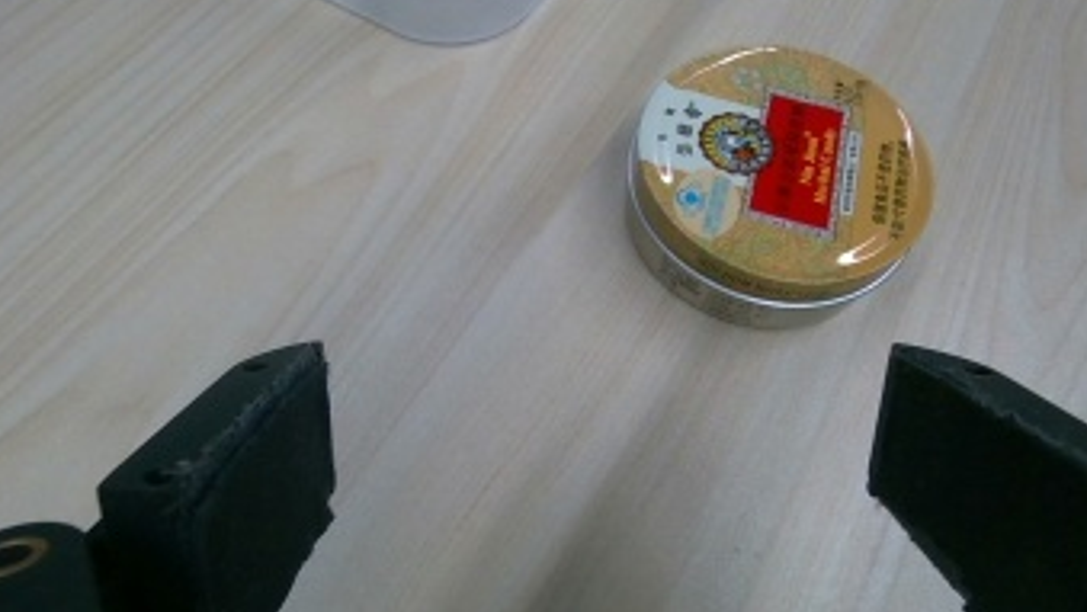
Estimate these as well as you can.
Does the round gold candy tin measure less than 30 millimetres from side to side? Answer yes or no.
No
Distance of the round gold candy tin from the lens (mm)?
163
